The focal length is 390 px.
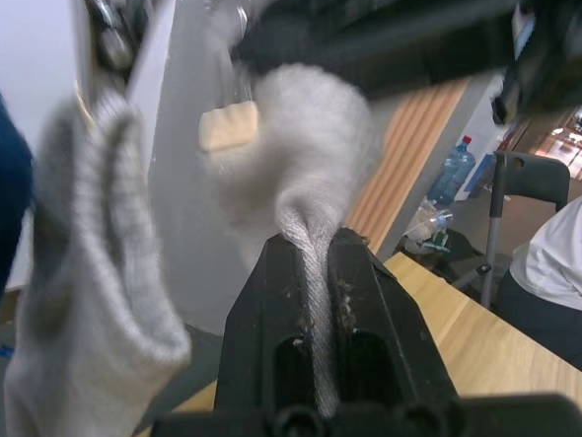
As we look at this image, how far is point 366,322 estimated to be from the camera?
0.063 meters

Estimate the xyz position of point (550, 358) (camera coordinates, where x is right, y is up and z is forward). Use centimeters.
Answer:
(29.8, -16.0, 44.3)

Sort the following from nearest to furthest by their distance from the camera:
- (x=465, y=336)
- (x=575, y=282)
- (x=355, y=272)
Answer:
(x=355, y=272) → (x=465, y=336) → (x=575, y=282)

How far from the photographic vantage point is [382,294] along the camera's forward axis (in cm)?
6.9

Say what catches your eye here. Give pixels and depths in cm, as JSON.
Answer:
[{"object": "seated person", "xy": [564, 272], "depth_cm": 88.1}]

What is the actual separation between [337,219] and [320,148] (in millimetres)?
18

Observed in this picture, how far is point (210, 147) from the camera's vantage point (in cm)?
10.9

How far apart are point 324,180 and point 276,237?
0.70 inches

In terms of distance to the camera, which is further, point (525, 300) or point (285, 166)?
point (525, 300)

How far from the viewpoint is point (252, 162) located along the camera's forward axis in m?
0.104

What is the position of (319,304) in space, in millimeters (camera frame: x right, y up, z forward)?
(5, -16, 74)

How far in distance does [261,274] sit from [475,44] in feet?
0.248

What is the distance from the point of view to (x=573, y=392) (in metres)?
0.401

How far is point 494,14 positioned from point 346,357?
0.273 ft

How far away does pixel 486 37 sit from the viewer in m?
0.093

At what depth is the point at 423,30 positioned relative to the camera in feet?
0.303

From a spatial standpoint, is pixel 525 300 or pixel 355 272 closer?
pixel 355 272

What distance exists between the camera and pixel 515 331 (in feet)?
1.517
